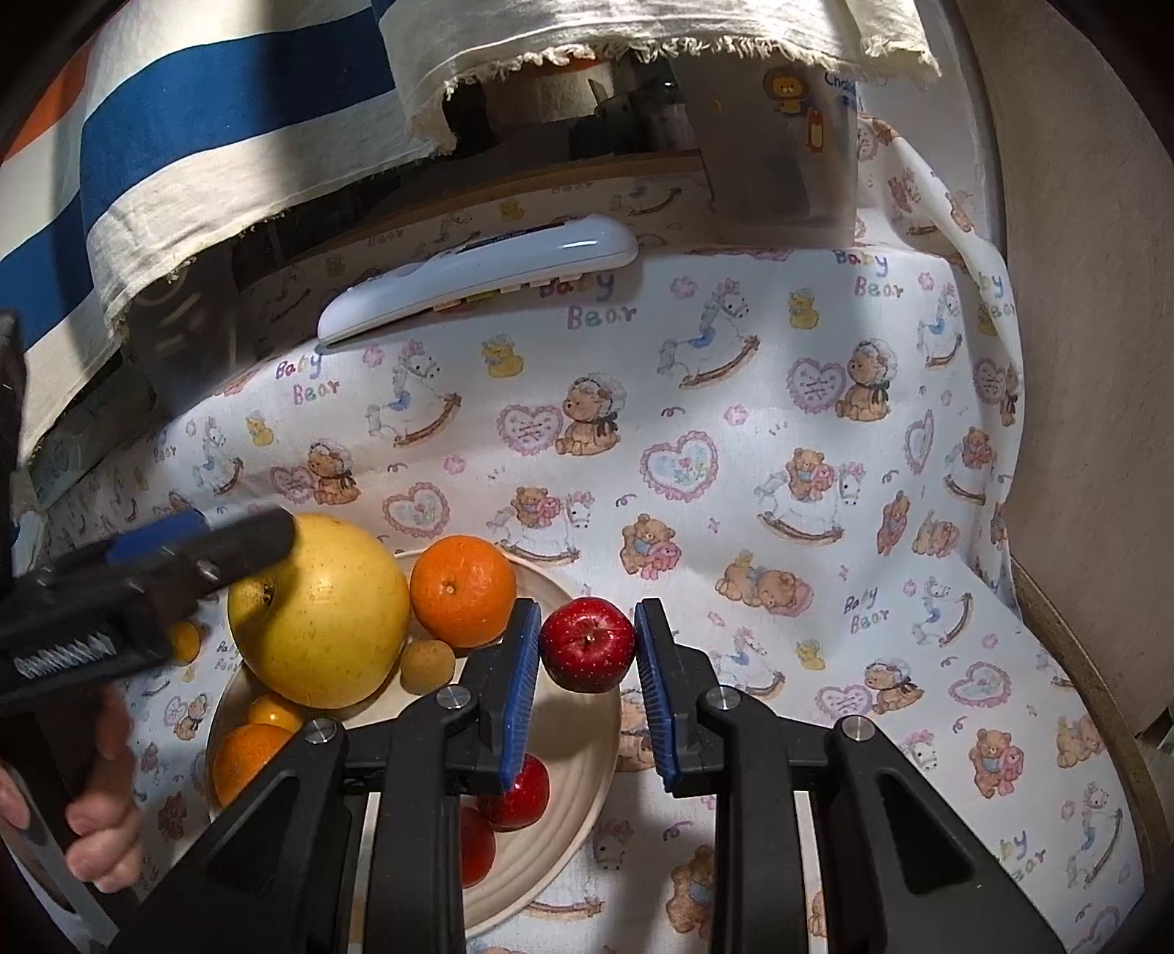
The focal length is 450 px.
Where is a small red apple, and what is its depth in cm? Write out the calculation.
Pixel: (588, 641)
Edges: (587, 596), (587, 693)
Size in the image = 693 - 596 = 97 px
True size ≈ 2.5 cm
Distance from the camera = focal length × true size / size in the image = 450 × 2.5 / 97 = 11.6 cm
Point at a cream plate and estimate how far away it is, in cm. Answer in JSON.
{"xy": [572, 730], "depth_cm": 15.2}
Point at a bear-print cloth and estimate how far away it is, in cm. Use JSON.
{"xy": [805, 481], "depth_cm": 18.9}
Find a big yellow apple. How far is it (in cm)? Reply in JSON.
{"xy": [320, 627], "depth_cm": 13.7}
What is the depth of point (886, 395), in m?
0.173
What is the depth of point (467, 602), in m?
0.179
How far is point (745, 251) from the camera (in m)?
0.162
